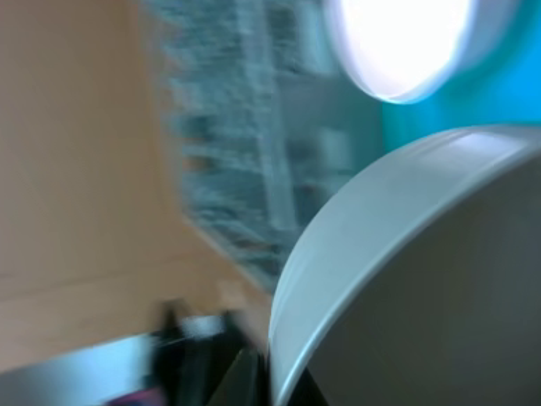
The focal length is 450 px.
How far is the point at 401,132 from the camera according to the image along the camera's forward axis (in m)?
0.32

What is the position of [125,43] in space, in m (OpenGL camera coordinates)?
(-0.288, 0.317, -0.899)

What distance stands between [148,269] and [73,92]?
0.39 m

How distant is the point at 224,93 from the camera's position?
0.65 meters

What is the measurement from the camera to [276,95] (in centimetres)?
30.2

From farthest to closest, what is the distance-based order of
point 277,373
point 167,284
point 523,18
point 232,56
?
1. point 167,284
2. point 232,56
3. point 523,18
4. point 277,373

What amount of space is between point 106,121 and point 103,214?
187 millimetres

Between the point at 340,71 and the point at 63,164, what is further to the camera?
the point at 63,164

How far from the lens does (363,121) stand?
32.3cm

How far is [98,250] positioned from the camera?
36.12 inches

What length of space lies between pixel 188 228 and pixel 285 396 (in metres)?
0.93

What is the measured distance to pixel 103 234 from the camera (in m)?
0.92

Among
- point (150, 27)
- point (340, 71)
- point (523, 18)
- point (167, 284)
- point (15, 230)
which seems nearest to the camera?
point (523, 18)

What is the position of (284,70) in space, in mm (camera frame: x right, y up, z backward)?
(9, 89, -304)

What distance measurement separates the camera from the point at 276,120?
0.997 feet

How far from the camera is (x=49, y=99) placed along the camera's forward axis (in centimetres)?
85.7

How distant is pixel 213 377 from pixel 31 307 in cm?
64.7

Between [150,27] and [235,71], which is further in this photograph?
[150,27]

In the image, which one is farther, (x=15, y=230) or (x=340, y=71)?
(x=15, y=230)

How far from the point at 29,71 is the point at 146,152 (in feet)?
0.85

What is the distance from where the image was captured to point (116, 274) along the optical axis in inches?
36.82

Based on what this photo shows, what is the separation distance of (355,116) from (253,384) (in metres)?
0.27

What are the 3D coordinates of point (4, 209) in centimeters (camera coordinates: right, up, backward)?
(-50.2, -1.2, -84.6)
